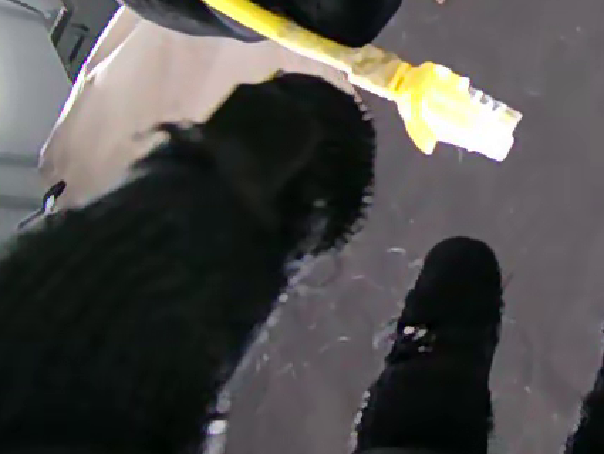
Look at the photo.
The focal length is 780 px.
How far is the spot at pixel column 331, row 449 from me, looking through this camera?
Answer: 944 mm
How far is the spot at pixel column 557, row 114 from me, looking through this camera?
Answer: 723 mm
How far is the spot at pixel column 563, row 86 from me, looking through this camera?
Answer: 720 mm
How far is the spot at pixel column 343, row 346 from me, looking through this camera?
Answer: 941 mm
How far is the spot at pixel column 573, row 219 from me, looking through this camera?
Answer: 704 mm
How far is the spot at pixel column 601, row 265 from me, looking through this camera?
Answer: 677 mm
